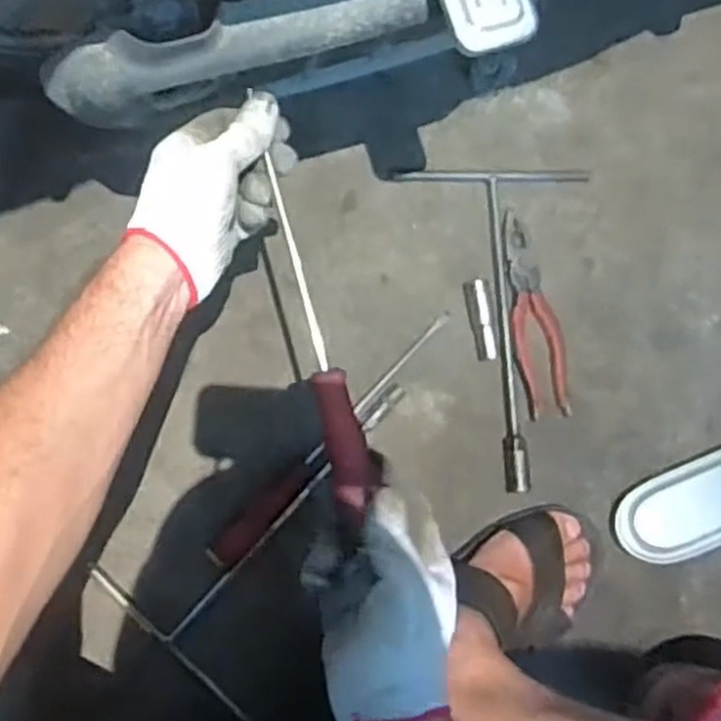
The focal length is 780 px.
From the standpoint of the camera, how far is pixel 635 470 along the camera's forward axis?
783 millimetres

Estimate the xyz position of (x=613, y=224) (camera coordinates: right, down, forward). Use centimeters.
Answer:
(24.4, -13.5, 79.0)

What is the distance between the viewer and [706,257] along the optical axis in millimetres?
819

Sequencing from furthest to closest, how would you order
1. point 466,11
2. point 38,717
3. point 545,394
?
point 545,394 > point 38,717 > point 466,11

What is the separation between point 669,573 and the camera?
778 mm

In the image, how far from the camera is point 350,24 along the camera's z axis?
44.4 cm

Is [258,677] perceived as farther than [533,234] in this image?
No

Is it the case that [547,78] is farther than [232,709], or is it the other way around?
[547,78]

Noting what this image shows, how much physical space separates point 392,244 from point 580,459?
0.268 metres

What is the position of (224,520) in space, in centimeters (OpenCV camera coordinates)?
(-12.2, 14.0, 68.0)

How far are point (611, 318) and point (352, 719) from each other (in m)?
0.493

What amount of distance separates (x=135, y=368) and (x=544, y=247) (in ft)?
1.573

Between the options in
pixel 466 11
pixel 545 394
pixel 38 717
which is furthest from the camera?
pixel 545 394

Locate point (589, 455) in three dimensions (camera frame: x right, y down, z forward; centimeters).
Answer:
(21.1, 8.8, 76.5)

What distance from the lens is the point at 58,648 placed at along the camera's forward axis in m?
0.655

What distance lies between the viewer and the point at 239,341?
2.302ft

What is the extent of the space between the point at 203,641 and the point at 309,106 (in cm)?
50.2

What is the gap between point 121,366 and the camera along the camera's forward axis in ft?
1.311

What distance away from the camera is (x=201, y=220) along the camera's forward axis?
1.467 feet

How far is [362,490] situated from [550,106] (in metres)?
0.498

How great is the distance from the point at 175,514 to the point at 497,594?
280 mm

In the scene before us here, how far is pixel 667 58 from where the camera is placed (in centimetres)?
83.1

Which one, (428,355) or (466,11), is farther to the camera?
(428,355)
